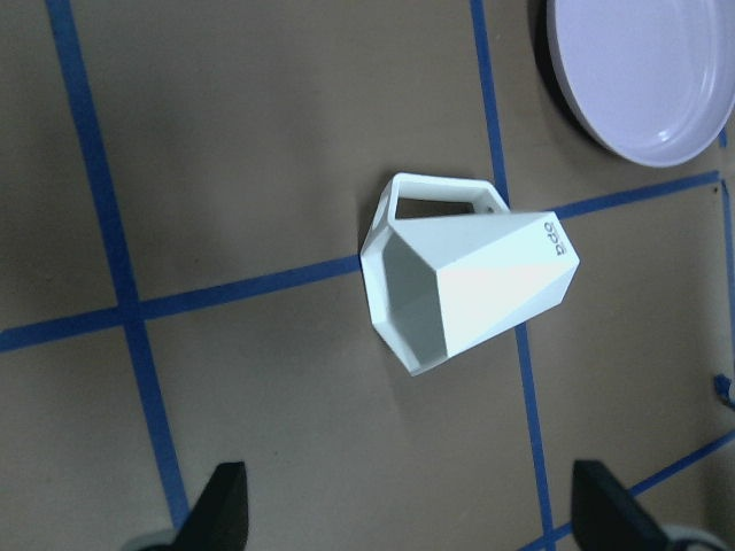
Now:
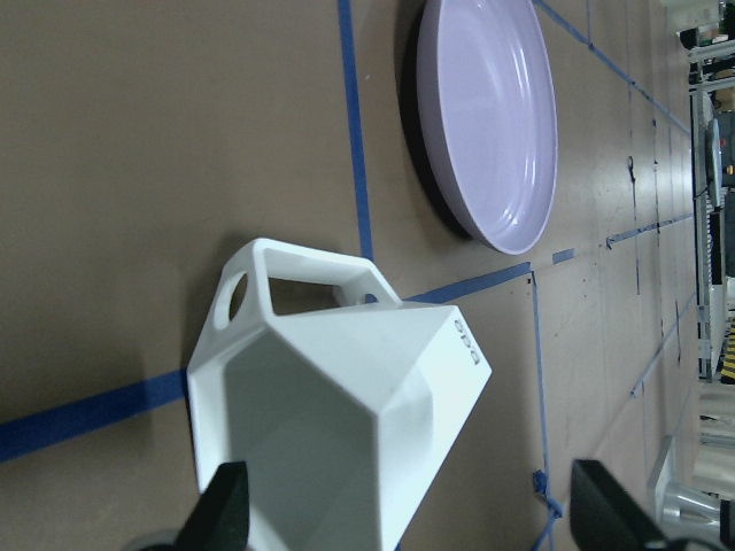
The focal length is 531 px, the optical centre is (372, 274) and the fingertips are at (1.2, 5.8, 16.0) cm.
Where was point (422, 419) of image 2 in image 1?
[481, 281]
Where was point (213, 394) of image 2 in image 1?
[376, 268]
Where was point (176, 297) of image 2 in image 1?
[352, 212]
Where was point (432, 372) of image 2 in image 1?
[498, 254]
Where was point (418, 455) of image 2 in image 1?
[477, 301]
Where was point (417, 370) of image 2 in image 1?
[481, 252]
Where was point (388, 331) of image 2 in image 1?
[473, 228]
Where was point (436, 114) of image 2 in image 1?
[558, 56]
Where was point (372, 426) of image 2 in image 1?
[435, 279]
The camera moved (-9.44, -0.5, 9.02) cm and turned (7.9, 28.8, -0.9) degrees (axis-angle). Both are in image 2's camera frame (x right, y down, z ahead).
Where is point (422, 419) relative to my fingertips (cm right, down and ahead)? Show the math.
Match in image 1: (481, 281)
Lens distortion: small
Corrected for the turn = (481, 281) rotated by (-7.9, -28.8, 0.9) degrees = (206, 357)
Disparity in x = 206 - 422 = -216 px
Pixels from centre = 206 - 372 = -166 px
Depth = (focal length × move right - pixels from centre × move ahead) / disparity = (531 × (-9.44) - (-166) × 9.02) / (-216) = (-5012.64 - (-1497.32)) / (-216) = -3515.32 / (-216) = 16.3 cm
Right of the camera = (x - centre x) × depth / focal length = (422 - 372) × 16.3 / 531 = 1.5 cm
Down from the camera = (y - centre y) × depth / focal length = (419 - 274) × 16.3 / 531 = 4.5 cm
From the fingertips = (right, down, depth) - fingertips = (1.5, 4.5, 16.3) - (1.2, 5.8, 16.0) = (0.3, -1.3, 0.3) cm
Between the fingers? maybe
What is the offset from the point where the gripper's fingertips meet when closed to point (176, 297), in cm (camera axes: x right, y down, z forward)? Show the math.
Match in image 1: (352, 212)
Lens distortion: small
Corrected for the turn = (352, 212) rotated by (-7.9, -28.8, 0.9) degrees = (55, 280)
Disparity in x = 55 - 176 = -121 px
Pixels from centre = 55 - 372 = -317 px
Depth = (focal length × move right - pixels from centre × move ahead) / disparity = (531 × (-9.44) - (-317) × 9.02) / (-121) = (-5012.64 - (-2859.34)) / (-121) = -2153.3 / (-121) = 17.8 cm
Right of the camera = (x - centre x) × depth / focal length = (176 - 372) × 17.8 / 531 = -6.6 cm
Down from the camera = (y - centre y) × depth / focal length = (297 - 274) × 17.8 / 531 = 0.8 cm
From the fingertips = (right, down, depth) - fingertips = (-6.6, 0.8, 17.8) - (1.2, 5.8, 16.0) = (-7.8, -5.0, 1.8) cm
Between the fingers? no
